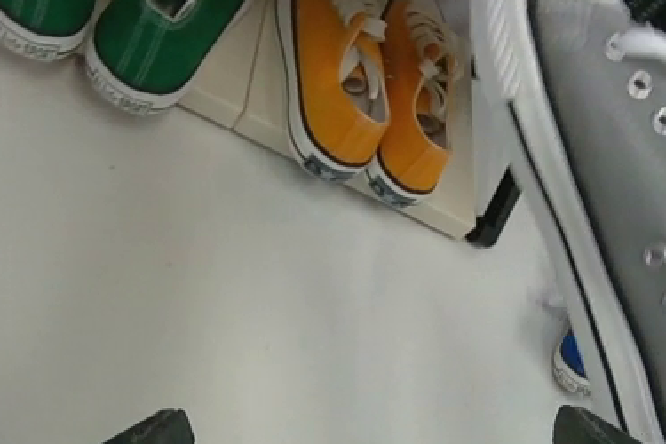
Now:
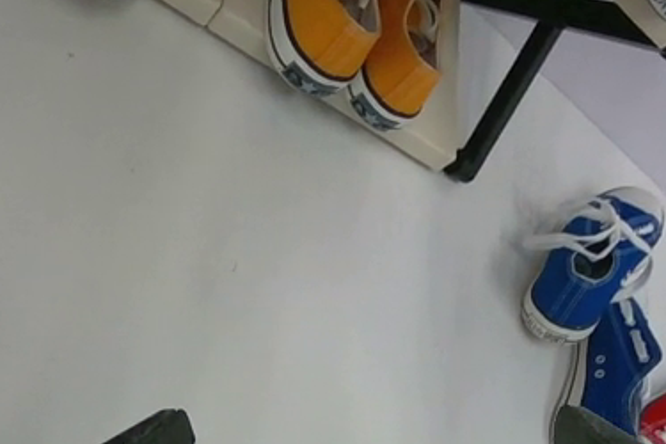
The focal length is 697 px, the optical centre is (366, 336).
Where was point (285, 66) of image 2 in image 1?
[304, 158]
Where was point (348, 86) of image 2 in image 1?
[365, 170]
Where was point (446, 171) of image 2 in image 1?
[468, 238]
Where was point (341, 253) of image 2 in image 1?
[369, 324]
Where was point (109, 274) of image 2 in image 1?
[150, 360]
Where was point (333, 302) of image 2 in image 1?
[362, 372]
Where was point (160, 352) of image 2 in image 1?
[199, 429]
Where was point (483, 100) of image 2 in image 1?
[502, 167]
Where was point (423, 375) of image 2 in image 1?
[456, 437]
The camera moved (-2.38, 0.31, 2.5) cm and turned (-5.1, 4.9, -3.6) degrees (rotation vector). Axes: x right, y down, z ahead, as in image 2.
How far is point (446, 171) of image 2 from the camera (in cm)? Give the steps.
Match in image 1: (468, 238)
Lens distortion: small
Corrected for the turn = (468, 238) rotated by (5.1, -4.9, 3.6) degrees = (417, 180)
Parallax in x = 417 - 446 = -29 px
Pixels from centre = 417 - 366 = 51 px
Depth = (focal length · move right - pixels from centre · move ahead) / parallax = (697 · (-2.38) - 51 · 2.5) / (-29) = (-1658.86 - 127.5) / (-29) = -1786.36 / (-29) = 61.6 cm
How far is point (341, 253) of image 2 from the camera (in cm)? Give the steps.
Match in image 1: (369, 324)
Lens distortion: small
Corrected for the turn = (369, 324) rotated by (5.1, -4.9, 3.6) degrees = (312, 260)
Parallax in x = 312 - 341 = -29 px
Pixels from centre = 312 - 366 = -54 px
Depth = (focal length · move right - pixels from centre · move ahead) / parallax = (697 · (-2.38) - (-54) · 2.5) / (-29) = (-1658.86 - (-135)) / (-29) = -1523.86 / (-29) = 52.5 cm
